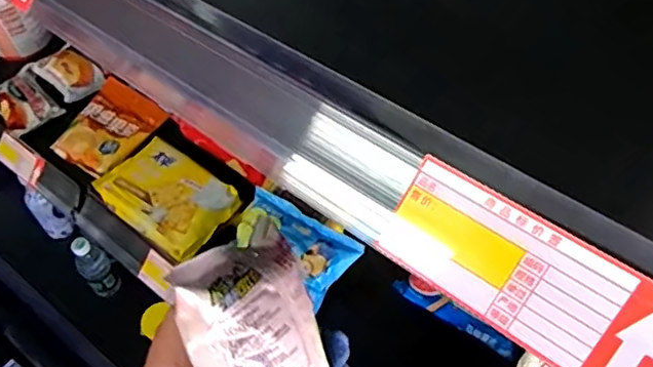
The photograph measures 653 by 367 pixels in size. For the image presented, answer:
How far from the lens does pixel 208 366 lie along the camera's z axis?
342 millimetres

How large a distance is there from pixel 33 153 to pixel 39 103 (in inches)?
2.50

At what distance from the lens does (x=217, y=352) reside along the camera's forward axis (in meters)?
0.335

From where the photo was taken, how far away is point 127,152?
717 millimetres

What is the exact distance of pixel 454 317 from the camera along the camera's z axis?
578 millimetres

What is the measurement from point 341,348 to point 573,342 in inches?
9.07

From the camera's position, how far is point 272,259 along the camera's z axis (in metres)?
0.384

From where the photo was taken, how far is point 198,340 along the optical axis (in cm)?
33.7

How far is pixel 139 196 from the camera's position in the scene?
648 millimetres

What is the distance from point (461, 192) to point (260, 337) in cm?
17.3

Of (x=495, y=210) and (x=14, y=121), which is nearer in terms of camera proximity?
(x=495, y=210)

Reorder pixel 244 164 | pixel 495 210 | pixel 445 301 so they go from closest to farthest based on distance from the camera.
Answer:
pixel 495 210 → pixel 445 301 → pixel 244 164

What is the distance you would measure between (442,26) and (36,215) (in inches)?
43.04

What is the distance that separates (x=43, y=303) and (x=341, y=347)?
1.358m

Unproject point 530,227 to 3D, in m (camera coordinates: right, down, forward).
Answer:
(0.065, 0.014, 0.204)

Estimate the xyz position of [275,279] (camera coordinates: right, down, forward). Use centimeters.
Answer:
(-3.1, 5.8, 37.0)

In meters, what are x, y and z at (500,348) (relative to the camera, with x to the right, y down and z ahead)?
(0.157, 0.150, 0.567)

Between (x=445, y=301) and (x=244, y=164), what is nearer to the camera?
(x=445, y=301)

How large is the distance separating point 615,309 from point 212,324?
205mm

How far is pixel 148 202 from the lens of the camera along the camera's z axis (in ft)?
2.113

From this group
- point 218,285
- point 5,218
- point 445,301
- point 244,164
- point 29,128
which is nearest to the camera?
point 218,285

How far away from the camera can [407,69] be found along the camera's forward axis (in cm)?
44.9
